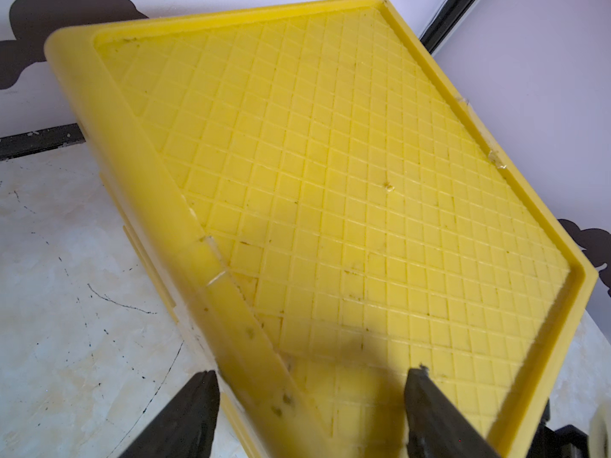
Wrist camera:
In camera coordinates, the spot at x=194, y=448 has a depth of 8.1 centimeters.
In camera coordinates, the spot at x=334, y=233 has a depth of 10.6 centimeters.
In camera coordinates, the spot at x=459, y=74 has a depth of 62.7 centimeters.
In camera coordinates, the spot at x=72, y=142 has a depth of 29.7 centimeters.
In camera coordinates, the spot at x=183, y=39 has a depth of 10.9 centimeters.
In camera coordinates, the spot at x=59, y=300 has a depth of 24.4 centimeters.
